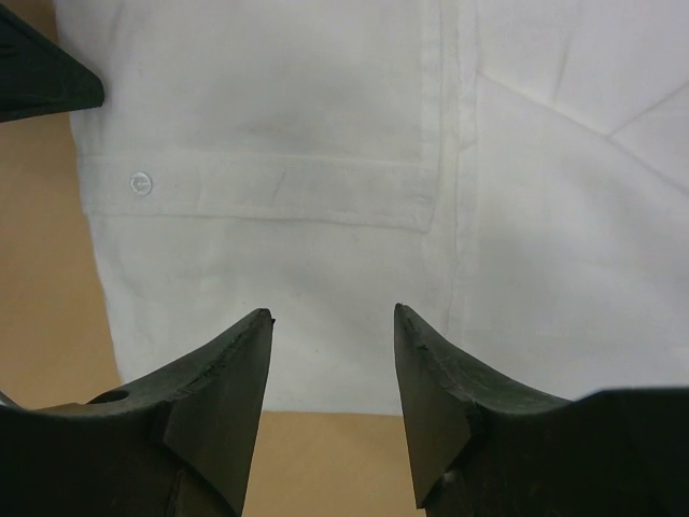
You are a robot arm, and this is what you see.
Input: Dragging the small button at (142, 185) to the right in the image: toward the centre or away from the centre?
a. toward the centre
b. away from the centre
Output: a
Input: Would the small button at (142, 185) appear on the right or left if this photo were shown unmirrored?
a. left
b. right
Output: a
